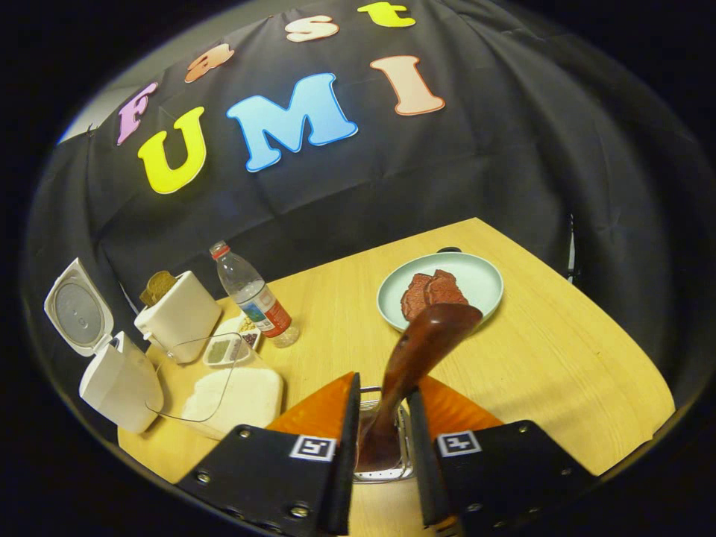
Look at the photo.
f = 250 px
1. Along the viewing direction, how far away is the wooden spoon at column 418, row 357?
It's 3.3 inches away.
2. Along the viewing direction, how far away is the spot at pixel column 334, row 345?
It's 14.6 inches away.
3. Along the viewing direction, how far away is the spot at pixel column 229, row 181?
It's 25.8 inches away.
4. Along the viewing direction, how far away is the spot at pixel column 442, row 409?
It's 3.4 inches away.
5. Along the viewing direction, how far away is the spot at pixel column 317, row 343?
It's 15.3 inches away.
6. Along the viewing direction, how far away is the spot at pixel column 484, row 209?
It's 27.5 inches away.
